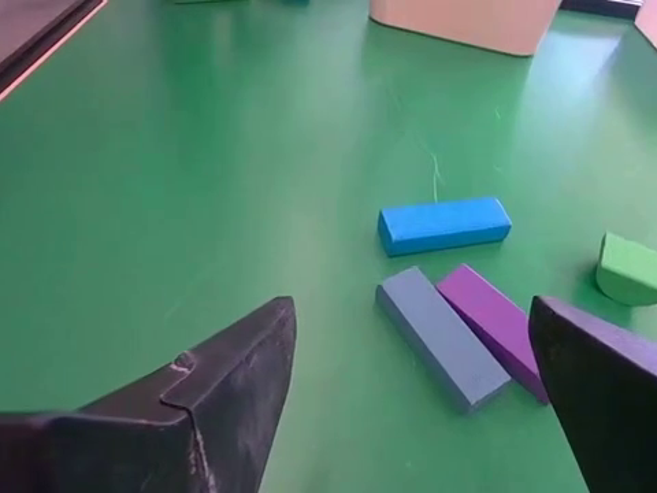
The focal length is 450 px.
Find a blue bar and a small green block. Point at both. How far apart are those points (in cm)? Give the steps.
Blue bar: pixel (445, 223), depth ~ 25.6 cm
Small green block: pixel (634, 269), depth ~ 24.1 cm
Offset across the image ~ 10.4 cm
Depth offset = 25.6 - 24.1 = 1.5 cm
Distance = sqrt(offset across the image**2 + depth offset**2) = sqrt(10.4**2 + 1.5**2) = 10.5 cm
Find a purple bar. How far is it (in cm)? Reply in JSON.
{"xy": [493, 329], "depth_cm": 21.1}
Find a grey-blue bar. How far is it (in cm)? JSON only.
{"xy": [441, 338], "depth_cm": 20.6}
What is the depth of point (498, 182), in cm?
31.2
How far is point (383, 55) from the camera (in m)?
0.42
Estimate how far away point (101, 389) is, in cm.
18.5
